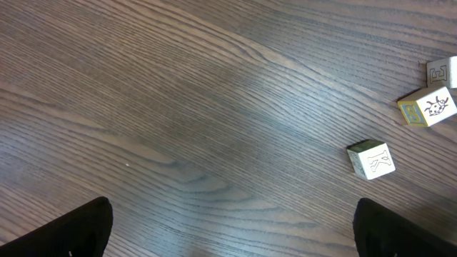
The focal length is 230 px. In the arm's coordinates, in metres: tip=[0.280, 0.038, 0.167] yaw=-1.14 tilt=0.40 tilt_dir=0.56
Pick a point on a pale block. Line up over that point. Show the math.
Pale block: pixel (441, 68)
Going straight down, the gripper lands at: (236, 149)
Gap right in the picture ≈ 0.206 m
Gap up in the picture ≈ 0.090 m
Picture right, in the arm's axes = (cos(yaw), sin(yaw)) = (cos(-1.14), sin(-1.14)) = (0.418, -0.909)
Picture up, in the arm's axes = (-sin(yaw), cos(yaw)) = (0.909, 0.418)
Move = gap right · picture right + gap up · picture up = 0.206 · (0.418, -0.909) + 0.090 · (0.909, 0.418) = (0.168, -0.150) m
Goal = tip + move = (0.280, 0.038) + (0.168, -0.150) = (0.448, -0.112) m
Length of the move = √(0.168² + (-0.150)²) = 0.225 m
Lined up to begin with (within 0.02 m)? 0.225 ≥ 0.02, so no
